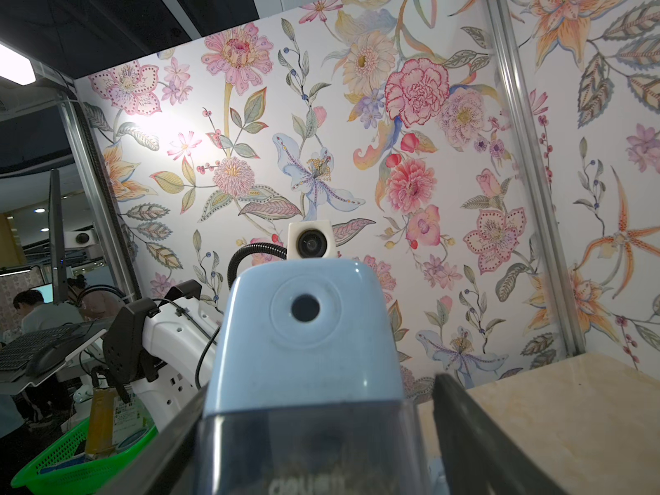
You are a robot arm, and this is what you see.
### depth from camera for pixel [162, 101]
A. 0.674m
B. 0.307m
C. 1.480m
A

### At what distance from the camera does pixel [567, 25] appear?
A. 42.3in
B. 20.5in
B

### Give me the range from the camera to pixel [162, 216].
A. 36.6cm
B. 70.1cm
B

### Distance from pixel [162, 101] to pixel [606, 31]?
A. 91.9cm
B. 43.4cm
A

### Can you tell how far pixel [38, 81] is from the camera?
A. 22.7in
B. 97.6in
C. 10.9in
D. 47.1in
A

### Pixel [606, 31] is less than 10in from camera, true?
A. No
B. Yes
A

